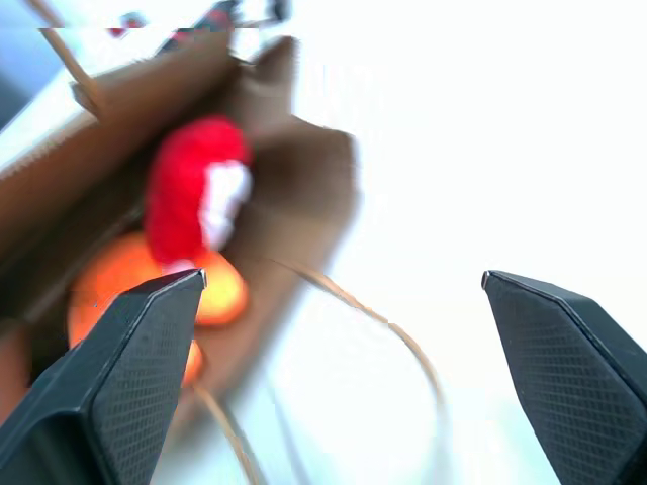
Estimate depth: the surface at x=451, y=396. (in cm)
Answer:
15.1 cm.
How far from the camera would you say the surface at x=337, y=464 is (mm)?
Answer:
I'd estimate 157 mm.
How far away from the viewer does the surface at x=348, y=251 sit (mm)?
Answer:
About 217 mm.
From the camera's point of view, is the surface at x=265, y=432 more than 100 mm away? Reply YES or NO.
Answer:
YES
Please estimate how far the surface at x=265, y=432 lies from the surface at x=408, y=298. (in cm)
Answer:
approx 8.9 cm
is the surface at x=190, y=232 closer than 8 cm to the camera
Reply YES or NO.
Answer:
NO
